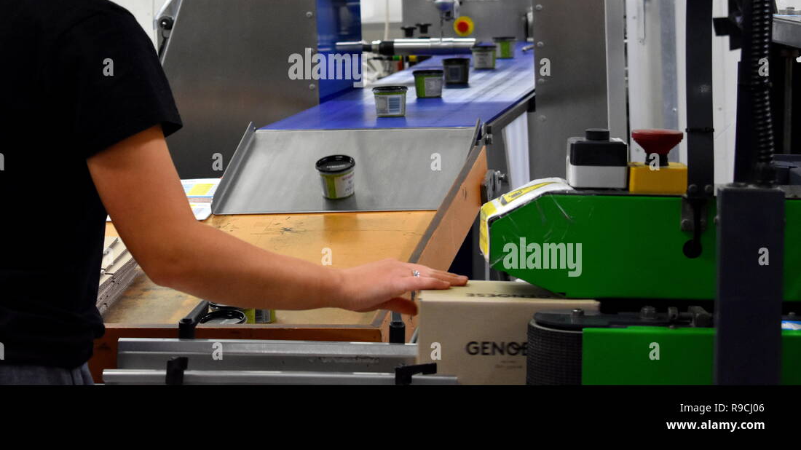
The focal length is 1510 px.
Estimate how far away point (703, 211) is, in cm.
201.4
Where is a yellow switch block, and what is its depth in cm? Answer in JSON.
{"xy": [658, 178], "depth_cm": 205.2}
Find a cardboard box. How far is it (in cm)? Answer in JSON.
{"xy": [485, 328], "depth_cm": 212.5}
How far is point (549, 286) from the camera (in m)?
2.09
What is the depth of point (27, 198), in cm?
201.4
